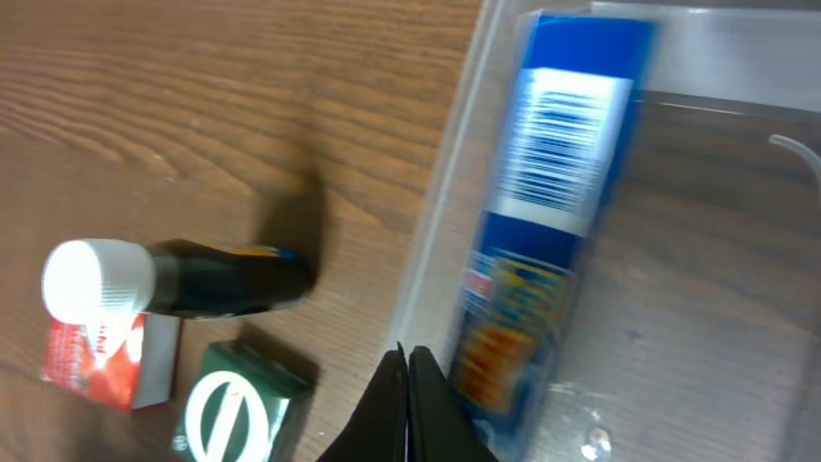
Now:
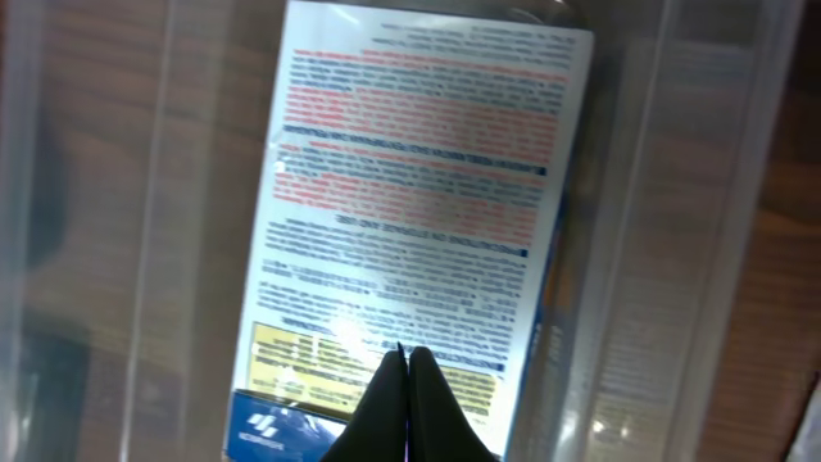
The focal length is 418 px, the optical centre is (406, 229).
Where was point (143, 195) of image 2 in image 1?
[390, 262]
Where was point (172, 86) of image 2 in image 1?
[432, 174]
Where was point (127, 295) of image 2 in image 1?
[360, 346]
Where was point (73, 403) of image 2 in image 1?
[296, 430]
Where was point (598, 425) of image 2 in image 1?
out of view
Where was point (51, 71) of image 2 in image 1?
[334, 152]
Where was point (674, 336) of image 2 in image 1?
out of view
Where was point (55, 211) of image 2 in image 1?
[314, 263]
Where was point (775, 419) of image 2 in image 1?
out of view
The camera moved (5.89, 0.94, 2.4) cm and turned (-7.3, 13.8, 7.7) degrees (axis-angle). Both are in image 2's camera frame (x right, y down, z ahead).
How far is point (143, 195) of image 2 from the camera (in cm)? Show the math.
Same point in image 1: (390, 262)
Lens distortion: small
Without the rotation = (390, 262) rotated by (7.3, -13.8, -7.7) degrees = (288, 218)
Disparity in x = 288 − 143 = 145 px
Pixels from centre = 288 − 406 = -118 px
Depth = (focal length × move right − pixels from centre × move ahead) ÷ disparity = (418 × 5.89 − (-118) × 2.4) ÷ 145 = (2462.02 − (-283.2)) ÷ 145 = 2745.22 ÷ 145 = 18.9 cm
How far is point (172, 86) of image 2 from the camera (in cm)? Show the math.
Same point in image 1: (432, 174)
Lens distortion: small
Without the rotation = (432, 174) rotated by (7.3, -13.8, -7.7) degrees = (318, 121)
Disparity in x = 318 − 172 = 146 px
Pixels from centre = 318 − 406 = -88 px
Depth = (focal length × move right − pixels from centre × move ahead) ÷ disparity = (418 × 5.89 − (-88) × 2.4) ÷ 146 = (2462.02 − (-211.2)) ÷ 146 = 2673.22 ÷ 146 = 18.3 cm
